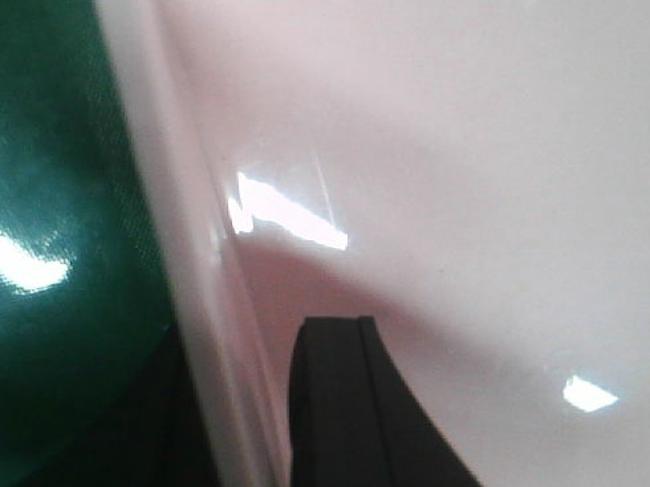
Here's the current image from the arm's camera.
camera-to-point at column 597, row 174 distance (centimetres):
17.5
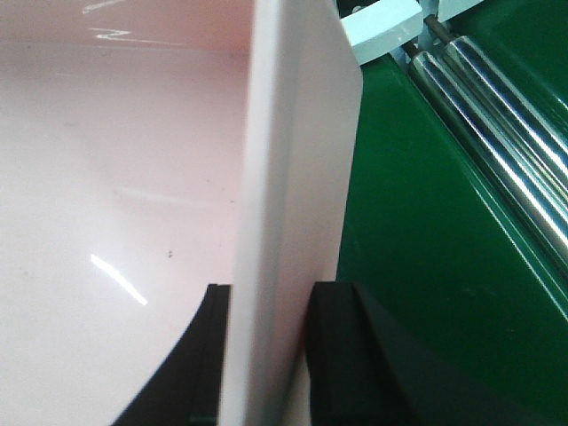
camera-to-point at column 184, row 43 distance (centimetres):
19.9
